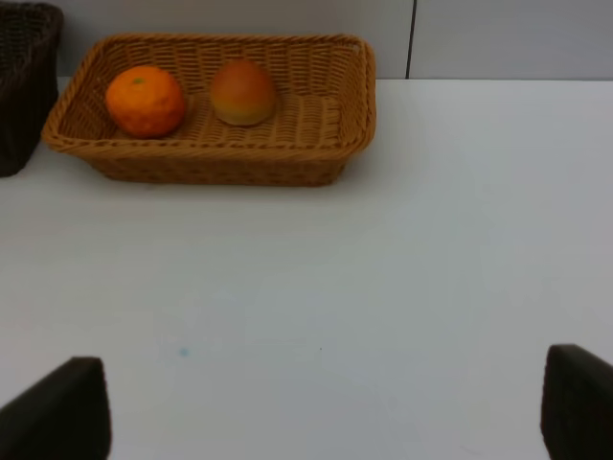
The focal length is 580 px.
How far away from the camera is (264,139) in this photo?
588 mm

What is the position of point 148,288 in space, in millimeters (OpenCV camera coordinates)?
(-130, 47, 476)

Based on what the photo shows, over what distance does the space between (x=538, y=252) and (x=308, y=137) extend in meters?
0.243

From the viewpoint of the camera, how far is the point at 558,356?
11.1 centimetres

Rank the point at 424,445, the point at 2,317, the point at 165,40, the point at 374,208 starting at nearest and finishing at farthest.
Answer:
the point at 424,445
the point at 2,317
the point at 374,208
the point at 165,40

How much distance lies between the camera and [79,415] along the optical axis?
0.106m

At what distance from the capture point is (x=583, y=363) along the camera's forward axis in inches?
4.13

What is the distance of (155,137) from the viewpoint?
0.590m

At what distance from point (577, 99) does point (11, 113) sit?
56.6 centimetres

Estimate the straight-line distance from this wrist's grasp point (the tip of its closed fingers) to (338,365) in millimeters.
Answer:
310

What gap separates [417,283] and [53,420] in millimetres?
396

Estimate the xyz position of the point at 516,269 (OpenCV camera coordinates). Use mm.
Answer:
(168, 31, 476)

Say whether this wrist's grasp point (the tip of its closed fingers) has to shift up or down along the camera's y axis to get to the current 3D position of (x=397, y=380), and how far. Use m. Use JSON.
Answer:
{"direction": "down", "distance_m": 0.076}

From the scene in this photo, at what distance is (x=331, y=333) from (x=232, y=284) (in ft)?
0.307

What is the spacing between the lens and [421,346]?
431 millimetres

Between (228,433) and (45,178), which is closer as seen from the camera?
(228,433)

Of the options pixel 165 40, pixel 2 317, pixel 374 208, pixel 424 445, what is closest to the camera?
pixel 424 445

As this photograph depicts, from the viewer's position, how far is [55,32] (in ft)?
1.916

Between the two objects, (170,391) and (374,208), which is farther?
(374,208)

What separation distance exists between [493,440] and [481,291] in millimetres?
120

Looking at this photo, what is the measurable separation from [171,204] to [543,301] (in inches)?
12.99

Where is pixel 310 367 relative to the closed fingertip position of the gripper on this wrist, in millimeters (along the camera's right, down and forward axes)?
(-1, 69, 302)

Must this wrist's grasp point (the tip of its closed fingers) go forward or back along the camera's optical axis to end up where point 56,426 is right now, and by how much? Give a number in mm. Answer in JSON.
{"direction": "back", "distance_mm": 22}

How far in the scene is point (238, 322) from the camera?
45.1 centimetres

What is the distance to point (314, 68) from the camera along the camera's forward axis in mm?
627

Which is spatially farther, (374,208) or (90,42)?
(90,42)

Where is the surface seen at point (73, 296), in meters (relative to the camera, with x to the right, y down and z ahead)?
(-0.189, 0.052, 0.473)
